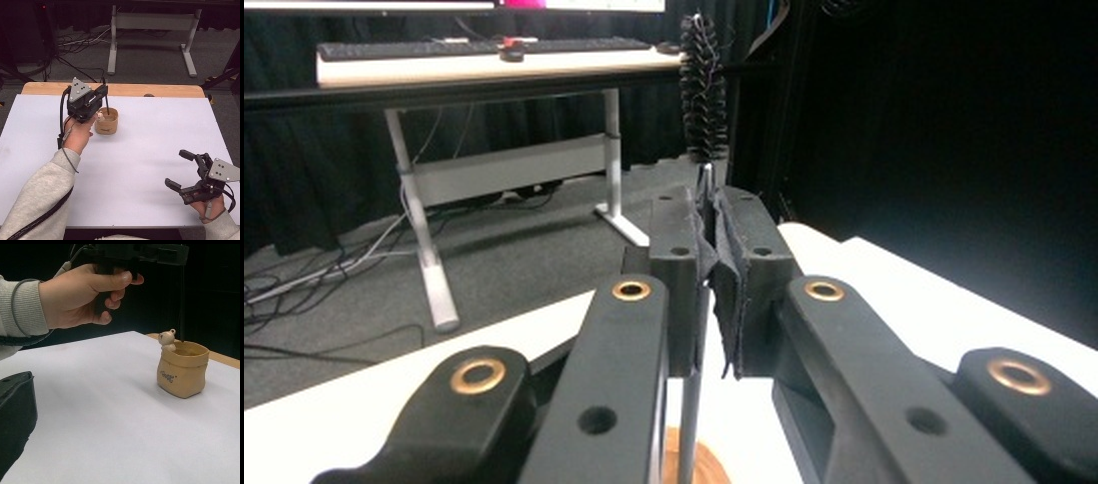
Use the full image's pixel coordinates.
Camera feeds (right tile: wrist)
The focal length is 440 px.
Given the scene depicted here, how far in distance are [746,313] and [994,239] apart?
113.6 centimetres

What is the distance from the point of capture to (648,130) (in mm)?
2374

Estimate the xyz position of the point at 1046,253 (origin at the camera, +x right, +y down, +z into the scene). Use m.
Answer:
(0.769, 0.022, 0.888)

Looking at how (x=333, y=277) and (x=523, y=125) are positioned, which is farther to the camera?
(x=523, y=125)

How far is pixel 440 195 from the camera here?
153.1cm

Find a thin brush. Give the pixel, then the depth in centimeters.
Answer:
[705, 78], 10.8 centimeters

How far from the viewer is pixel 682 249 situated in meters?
0.087

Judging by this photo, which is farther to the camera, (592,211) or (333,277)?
(592,211)

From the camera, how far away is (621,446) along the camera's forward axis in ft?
0.156

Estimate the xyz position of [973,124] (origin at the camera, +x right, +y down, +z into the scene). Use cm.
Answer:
(67.2, -26.3, 96.3)

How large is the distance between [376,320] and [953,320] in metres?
1.530

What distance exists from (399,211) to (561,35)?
0.981 m

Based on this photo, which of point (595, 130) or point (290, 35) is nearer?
point (290, 35)

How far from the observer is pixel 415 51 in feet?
3.900

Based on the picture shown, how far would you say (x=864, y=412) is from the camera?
52 mm

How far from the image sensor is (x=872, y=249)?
0.534 meters

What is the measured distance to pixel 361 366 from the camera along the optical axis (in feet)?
3.916

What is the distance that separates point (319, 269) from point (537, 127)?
3.175 feet
